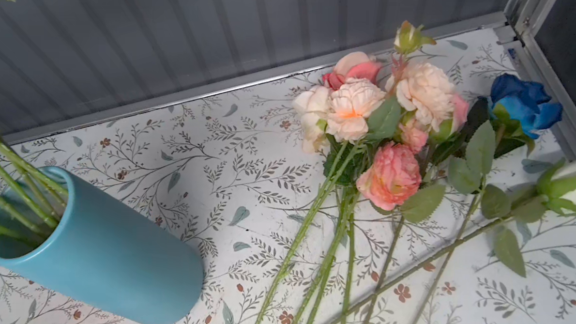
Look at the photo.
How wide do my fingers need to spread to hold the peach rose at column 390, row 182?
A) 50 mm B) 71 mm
B)

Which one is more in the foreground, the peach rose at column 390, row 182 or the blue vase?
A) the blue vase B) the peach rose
A)

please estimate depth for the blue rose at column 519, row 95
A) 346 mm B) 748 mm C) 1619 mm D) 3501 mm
A)

